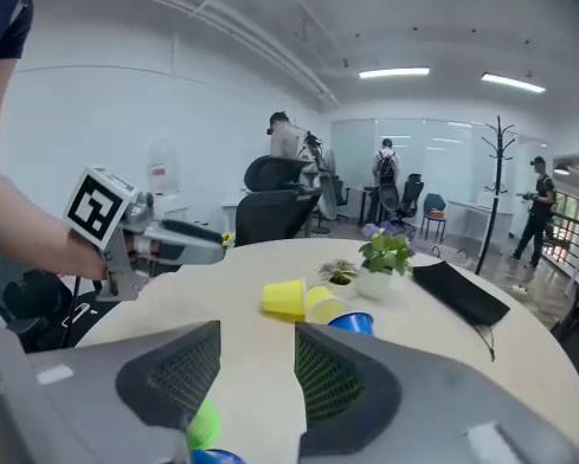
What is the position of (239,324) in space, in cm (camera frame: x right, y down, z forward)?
(-8.3, 16.3, 28.2)

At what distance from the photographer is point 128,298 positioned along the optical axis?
0.165m

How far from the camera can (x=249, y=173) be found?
2.157 feet

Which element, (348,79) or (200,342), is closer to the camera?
(200,342)

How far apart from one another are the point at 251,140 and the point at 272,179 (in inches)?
79.42

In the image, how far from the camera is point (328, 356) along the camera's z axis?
77 millimetres

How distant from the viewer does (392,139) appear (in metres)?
3.532

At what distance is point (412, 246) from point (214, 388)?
395mm

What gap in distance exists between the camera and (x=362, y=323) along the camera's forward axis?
218 mm

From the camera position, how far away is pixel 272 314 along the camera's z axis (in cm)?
31.6

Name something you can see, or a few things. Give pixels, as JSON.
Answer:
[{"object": "green cup", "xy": [201, 424]}]

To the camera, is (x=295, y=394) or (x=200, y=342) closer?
(x=200, y=342)

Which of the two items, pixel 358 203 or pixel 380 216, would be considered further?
pixel 358 203

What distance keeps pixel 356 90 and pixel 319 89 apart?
128.7 cm

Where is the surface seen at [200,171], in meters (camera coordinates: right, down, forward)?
(-0.952, -0.678, 1.745)

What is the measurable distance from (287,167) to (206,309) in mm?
600

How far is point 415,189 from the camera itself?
10.406 ft

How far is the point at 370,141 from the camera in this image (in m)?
3.795
